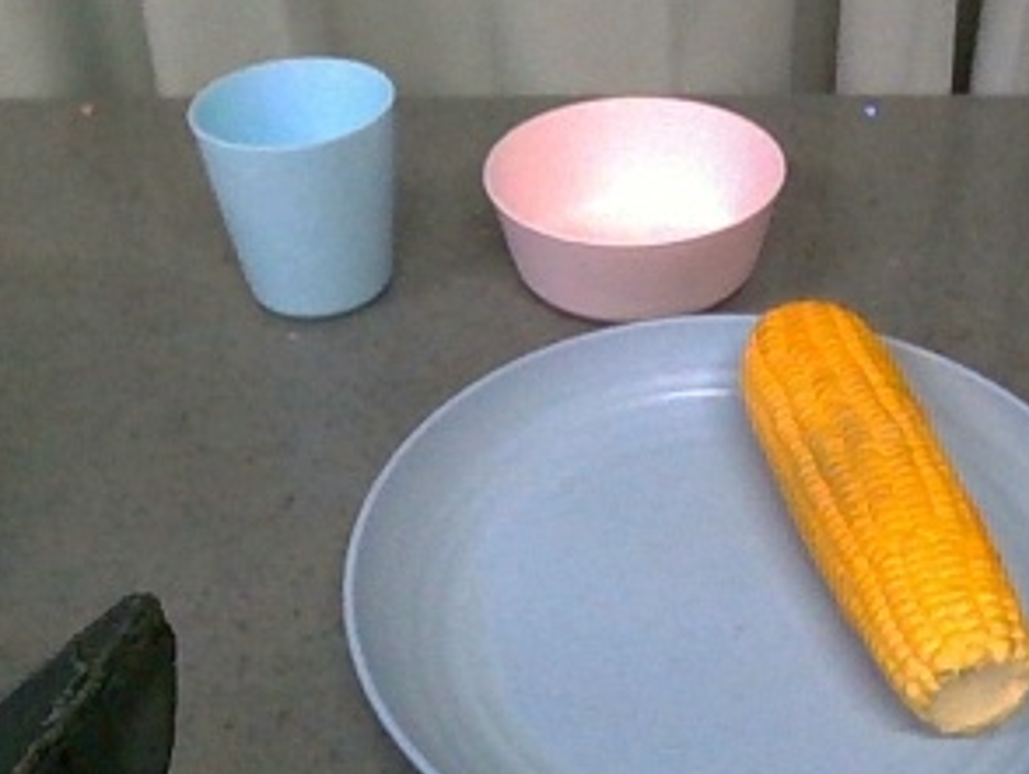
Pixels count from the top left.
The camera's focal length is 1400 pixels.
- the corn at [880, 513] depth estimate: 384 mm.
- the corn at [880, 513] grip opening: 49 mm.
